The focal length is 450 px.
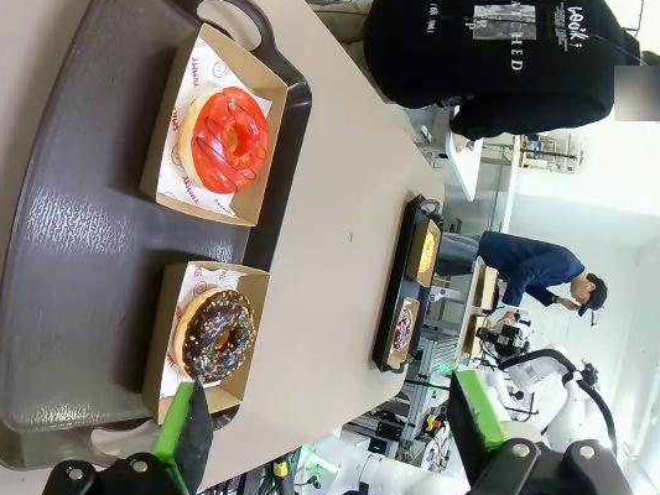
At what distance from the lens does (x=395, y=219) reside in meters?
0.93

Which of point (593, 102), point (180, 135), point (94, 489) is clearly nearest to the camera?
point (94, 489)

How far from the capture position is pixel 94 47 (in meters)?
0.27

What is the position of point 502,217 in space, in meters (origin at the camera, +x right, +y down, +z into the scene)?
(1.648, -0.289, 4.084)

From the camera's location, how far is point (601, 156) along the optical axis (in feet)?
14.04

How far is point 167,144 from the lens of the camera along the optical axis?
0.33 meters

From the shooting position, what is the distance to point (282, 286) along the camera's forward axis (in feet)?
1.88

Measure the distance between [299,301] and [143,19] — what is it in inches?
16.43

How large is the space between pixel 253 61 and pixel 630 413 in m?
4.91

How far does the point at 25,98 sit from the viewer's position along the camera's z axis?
231mm

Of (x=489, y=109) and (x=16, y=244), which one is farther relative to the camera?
(x=489, y=109)

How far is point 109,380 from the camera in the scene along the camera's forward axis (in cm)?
33.5

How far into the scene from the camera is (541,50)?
2.698 ft

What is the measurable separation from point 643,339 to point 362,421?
329.0cm

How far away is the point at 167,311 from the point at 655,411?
4520mm

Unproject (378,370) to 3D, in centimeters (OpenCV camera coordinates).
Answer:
(11.2, 28.6, 101.2)

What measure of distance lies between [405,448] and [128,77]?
2904 millimetres

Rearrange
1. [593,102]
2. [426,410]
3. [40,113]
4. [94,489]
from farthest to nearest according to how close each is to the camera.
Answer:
[426,410]
[593,102]
[40,113]
[94,489]

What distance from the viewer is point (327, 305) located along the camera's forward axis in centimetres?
69.9

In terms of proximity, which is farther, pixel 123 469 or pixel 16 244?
pixel 16 244

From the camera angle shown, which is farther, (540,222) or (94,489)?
(540,222)

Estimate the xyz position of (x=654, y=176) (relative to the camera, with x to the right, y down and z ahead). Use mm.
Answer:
(3570, -776, 4004)

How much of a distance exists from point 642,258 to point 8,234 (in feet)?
17.45
